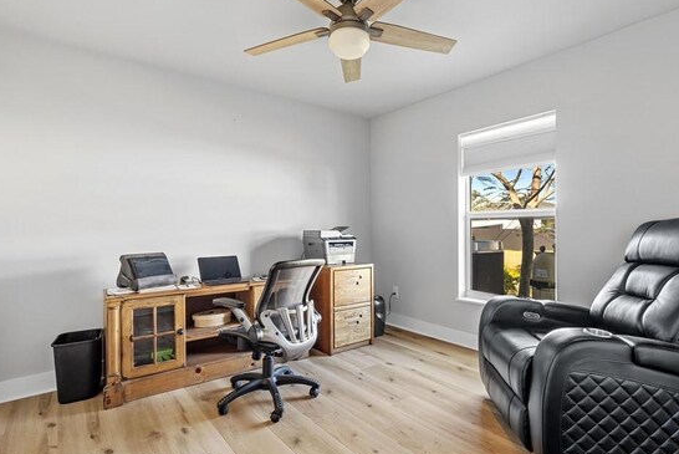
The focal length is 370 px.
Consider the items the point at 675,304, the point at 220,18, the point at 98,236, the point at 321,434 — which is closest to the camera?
the point at 675,304

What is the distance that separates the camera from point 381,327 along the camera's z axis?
3801 millimetres

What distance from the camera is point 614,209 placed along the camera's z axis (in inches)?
95.2

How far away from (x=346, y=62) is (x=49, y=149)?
215cm

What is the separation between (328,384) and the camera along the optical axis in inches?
105

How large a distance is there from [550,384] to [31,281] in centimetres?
319

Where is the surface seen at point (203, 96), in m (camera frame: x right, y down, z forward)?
(-1.18, -1.14, 3.35)

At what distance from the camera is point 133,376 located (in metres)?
2.52

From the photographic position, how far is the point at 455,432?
77.9 inches

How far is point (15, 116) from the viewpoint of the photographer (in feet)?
8.60

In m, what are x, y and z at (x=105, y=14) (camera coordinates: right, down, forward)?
(-1.42, -1.30, 2.38)

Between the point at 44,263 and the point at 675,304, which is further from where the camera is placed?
the point at 44,263

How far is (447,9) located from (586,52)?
3.88 ft

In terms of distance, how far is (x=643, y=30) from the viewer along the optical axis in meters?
2.28

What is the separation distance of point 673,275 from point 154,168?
3495 millimetres

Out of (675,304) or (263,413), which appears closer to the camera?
(675,304)

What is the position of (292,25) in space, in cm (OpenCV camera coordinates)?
(-30, -131, 246)

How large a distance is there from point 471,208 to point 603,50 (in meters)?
1.57

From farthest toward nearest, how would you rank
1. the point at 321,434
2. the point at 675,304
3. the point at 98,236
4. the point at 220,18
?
1. the point at 98,236
2. the point at 220,18
3. the point at 321,434
4. the point at 675,304

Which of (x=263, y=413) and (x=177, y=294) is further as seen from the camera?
(x=177, y=294)

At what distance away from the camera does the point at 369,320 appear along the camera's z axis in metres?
3.54

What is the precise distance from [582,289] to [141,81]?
12.2 feet

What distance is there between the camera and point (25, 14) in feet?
7.91
